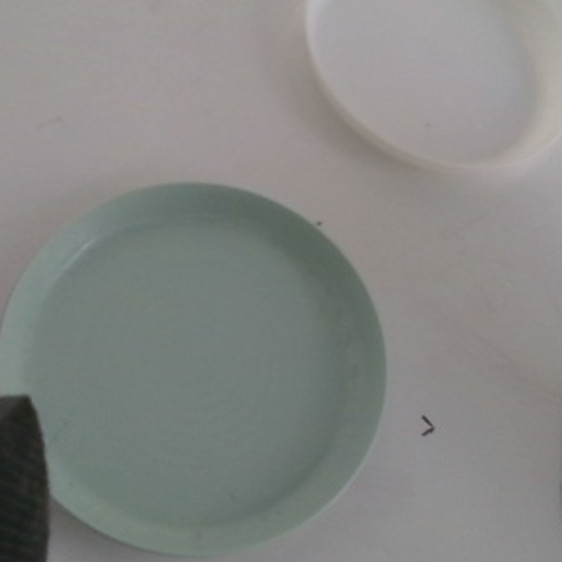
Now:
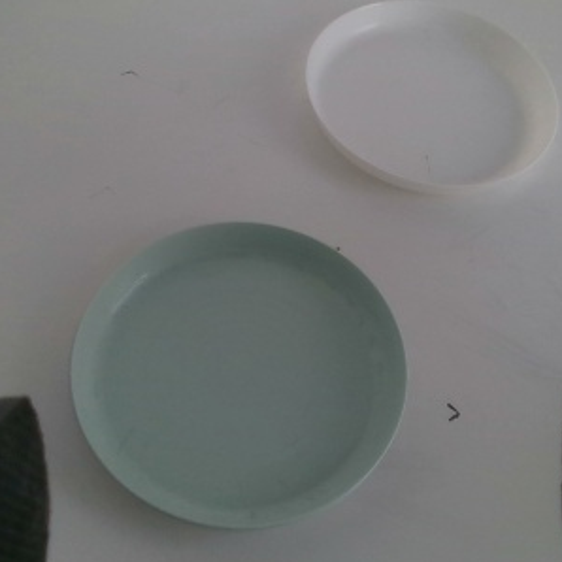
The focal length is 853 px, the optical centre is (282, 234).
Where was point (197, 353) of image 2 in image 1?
[149, 332]
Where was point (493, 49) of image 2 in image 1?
[511, 6]
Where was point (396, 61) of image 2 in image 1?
[405, 5]
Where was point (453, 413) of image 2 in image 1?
[427, 427]
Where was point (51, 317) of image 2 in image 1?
out of view
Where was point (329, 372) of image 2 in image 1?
[297, 369]
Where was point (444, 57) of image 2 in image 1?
[457, 7]
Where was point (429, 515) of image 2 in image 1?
[392, 545]
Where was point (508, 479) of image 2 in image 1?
[480, 510]
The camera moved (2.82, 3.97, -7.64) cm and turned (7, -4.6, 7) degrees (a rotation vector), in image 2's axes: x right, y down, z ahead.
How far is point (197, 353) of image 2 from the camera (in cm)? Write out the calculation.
In image 1: (149, 332)
Lens distortion: small
Corrected for the turn = (149, 332) rotated by (-7, 4.6, -7) degrees = (236, 450)
Shift in y = 450 - 353 = 97 px
Pixels from centre = 450 - 234 = 216 px
Depth = (focal length * move down - pixels from centre * move ahead) / shift = (853 * 3.97 - 216 * (-7.64)) / 97 = (3386.41 - (-1650.24)) / 97 = 5036.65 / 97 = 51.9 cm
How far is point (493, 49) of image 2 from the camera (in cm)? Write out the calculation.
In image 1: (511, 6)
Lens distortion: small
Corrected for the turn = (511, 6) rotated by (-7, 4.6, -7) degrees = (555, 80)
Shift in x = 555 - 493 = 62 px
Pixels from centre = 555 - 282 = 273 px
Depth = (focal length * move right - pixels from centre * move ahead) / shift = (853 * 2.82 - 273 * (-7.64)) / 62 = (2405.46 - (-2085.72)) / 62 = 4491.18 / 62 = 72.4 cm
